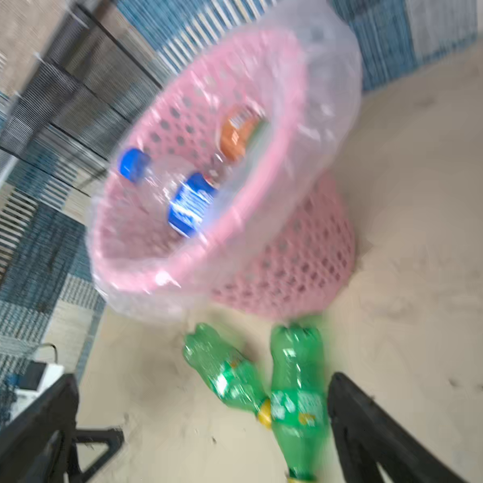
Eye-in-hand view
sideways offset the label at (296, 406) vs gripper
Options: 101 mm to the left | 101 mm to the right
101 mm to the right
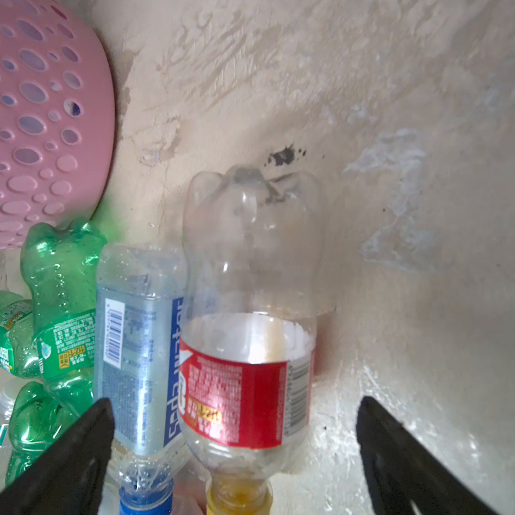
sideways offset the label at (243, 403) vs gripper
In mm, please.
5 mm to the right
